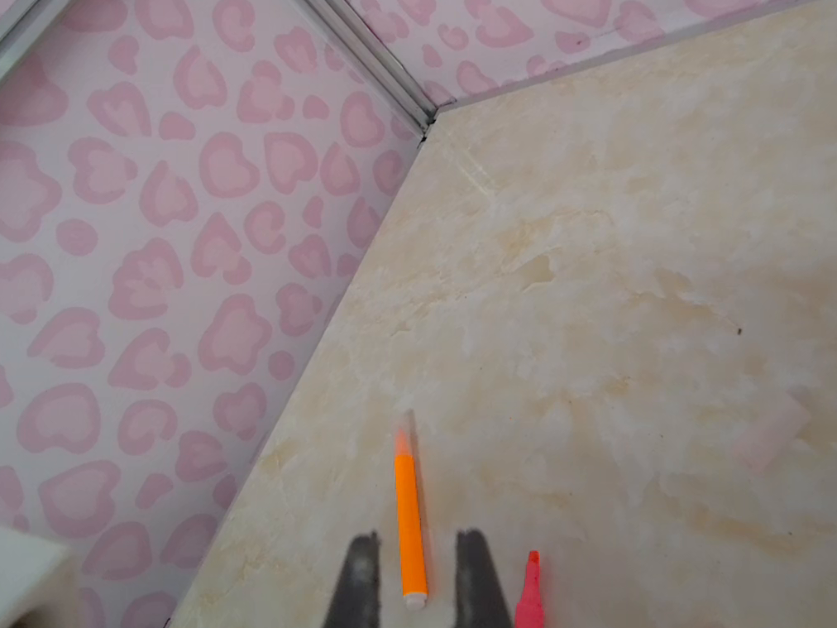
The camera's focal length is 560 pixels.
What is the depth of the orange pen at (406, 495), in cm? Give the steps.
True size ≈ 12.9 cm
Edge pixels: (400, 420), (417, 608)
Size in pixels = sqrt((417 - 400)^2 + (608 - 420)^2) = 189 px
Depth = focal length * true size / size in pixels = 560 * 12.9 / 189 = 38.2 cm
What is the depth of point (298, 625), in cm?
41.7
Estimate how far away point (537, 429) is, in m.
0.365
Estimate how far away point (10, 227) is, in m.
0.531
